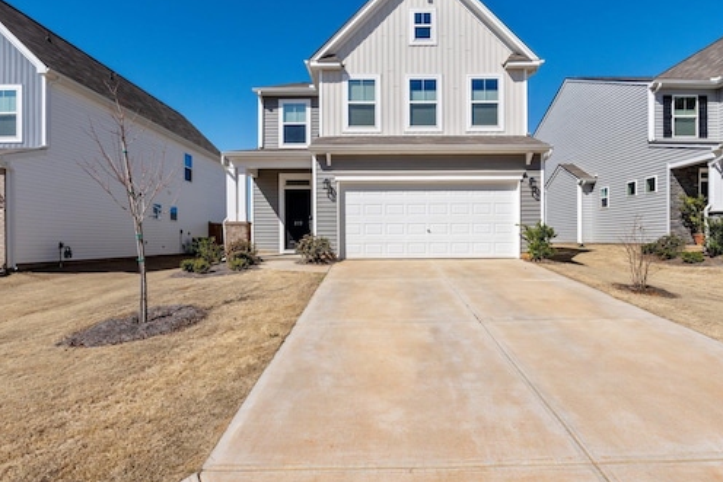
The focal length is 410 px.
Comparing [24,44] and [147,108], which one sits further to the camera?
[147,108]

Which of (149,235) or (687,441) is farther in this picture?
(149,235)

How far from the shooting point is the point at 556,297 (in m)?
7.02

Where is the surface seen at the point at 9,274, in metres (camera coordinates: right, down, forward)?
(-10.33, 0.96, 12.55)

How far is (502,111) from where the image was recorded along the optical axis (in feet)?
40.7

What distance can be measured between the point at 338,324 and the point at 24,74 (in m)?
15.0

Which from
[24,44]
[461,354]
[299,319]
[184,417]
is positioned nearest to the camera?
[184,417]

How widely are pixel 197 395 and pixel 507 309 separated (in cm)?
458

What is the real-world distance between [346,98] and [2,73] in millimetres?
11484

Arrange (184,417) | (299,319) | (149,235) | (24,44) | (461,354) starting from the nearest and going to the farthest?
(184,417)
(461,354)
(299,319)
(24,44)
(149,235)

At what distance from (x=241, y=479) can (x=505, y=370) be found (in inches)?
107

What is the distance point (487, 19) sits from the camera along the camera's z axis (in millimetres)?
12452

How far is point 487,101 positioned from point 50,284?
44.5 feet

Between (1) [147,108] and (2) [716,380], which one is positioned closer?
(2) [716,380]

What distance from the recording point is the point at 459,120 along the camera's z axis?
12.5m

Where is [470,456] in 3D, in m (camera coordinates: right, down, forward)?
(0.76, 1.50, 2.85)

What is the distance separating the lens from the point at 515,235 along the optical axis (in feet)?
38.4

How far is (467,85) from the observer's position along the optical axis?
41.0 feet

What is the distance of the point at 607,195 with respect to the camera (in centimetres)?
1867

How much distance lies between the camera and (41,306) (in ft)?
28.7

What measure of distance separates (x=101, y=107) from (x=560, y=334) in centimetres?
1811

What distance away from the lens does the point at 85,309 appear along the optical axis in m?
7.94

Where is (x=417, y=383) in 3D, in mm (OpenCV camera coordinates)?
(552, 1376, 3974)
